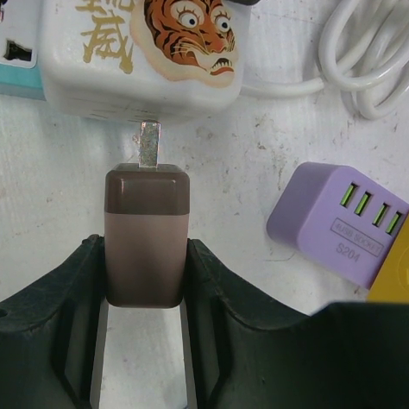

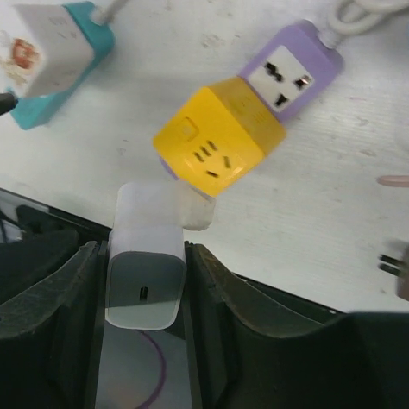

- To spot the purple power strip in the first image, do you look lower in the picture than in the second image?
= yes
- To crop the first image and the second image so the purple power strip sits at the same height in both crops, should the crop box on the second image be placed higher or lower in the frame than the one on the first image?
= higher
